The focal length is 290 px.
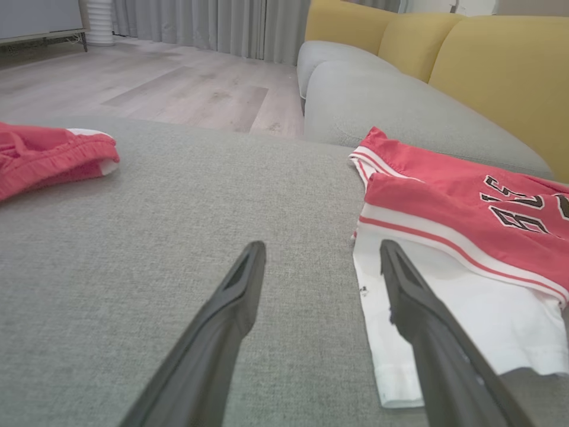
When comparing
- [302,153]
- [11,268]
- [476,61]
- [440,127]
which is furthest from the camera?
[476,61]

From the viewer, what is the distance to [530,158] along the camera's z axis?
59.4 cm

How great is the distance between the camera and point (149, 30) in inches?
128.28

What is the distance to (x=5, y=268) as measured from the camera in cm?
17.2

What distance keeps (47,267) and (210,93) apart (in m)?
1.929

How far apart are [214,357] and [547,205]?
0.312 metres

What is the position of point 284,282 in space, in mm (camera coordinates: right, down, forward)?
(0, 42, 176)

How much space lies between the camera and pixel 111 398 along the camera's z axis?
12.4 centimetres

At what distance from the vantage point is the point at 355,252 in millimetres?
195

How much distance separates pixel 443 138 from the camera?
586 mm

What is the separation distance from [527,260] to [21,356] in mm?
307

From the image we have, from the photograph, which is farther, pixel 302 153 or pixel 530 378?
pixel 302 153

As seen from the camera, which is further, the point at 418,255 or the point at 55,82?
the point at 55,82

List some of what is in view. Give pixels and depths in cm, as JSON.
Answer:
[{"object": "garment", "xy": [446, 207], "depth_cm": 18.5}]

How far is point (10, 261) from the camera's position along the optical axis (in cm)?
17.6

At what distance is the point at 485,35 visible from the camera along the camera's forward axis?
1.006 meters

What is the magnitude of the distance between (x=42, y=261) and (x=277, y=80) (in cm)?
256.0

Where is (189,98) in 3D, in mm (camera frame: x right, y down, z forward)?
(-535, -661, 1762)
